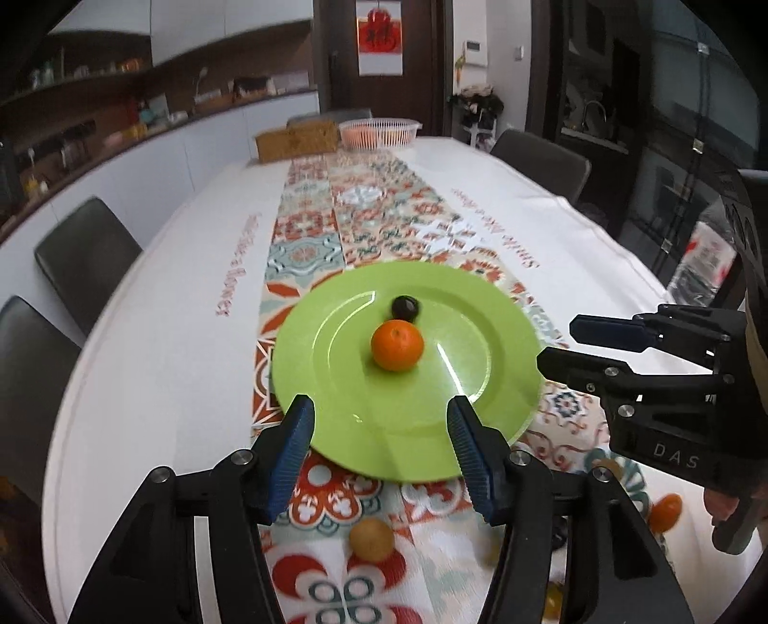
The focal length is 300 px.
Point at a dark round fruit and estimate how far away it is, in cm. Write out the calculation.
Location: (405, 308)
Edge pixels: (390, 305), (419, 311)
Span in pixels = √((419 - 390)² + (311 - 305)²) = 30 px
Physical span ≈ 2.5 cm
Depth = focal length · physical span / span in pixels = 300 · 2.5 / 30 = 25.0 cm
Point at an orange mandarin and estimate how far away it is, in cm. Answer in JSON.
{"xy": [397, 345], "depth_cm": 21.2}
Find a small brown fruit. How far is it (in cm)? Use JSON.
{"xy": [370, 539], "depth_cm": 12.9}
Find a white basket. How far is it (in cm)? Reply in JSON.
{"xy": [379, 132], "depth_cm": 74.8}
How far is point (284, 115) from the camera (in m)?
1.360
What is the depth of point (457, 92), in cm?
161.2
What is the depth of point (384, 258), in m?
0.345
